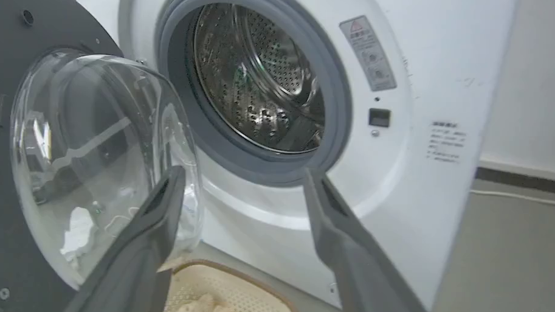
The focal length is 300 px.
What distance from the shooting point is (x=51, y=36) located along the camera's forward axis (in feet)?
0.839

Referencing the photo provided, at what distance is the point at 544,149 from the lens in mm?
787

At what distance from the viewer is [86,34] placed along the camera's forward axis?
1.005ft

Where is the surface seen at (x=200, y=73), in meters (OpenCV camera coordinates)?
(-0.150, -0.162, 0.570)

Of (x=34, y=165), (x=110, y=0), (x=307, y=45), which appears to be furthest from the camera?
(x=110, y=0)

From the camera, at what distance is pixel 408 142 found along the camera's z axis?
34.2cm

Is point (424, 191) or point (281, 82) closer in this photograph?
point (424, 191)

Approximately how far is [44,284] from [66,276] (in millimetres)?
21

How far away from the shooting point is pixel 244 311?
632 mm

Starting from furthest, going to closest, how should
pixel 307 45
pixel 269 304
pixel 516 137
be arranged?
pixel 516 137, pixel 269 304, pixel 307 45

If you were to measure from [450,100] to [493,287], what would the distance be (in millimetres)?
579

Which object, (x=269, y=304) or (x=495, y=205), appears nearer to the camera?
(x=269, y=304)

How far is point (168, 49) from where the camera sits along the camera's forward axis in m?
0.466

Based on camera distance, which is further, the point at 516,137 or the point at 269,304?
the point at 516,137

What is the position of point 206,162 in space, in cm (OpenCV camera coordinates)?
(-14.4, 1.3, 59.2)

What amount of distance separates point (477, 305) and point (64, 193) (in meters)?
0.764

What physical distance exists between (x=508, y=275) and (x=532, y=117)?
1.203ft

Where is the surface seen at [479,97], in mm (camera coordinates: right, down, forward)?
(173, -50, 278)

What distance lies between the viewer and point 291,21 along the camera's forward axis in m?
0.333

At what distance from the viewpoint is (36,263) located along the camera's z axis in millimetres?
204

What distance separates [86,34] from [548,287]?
3.056 ft

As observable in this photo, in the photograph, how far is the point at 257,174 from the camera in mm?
535

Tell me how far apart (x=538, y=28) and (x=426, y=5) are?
23.15 inches
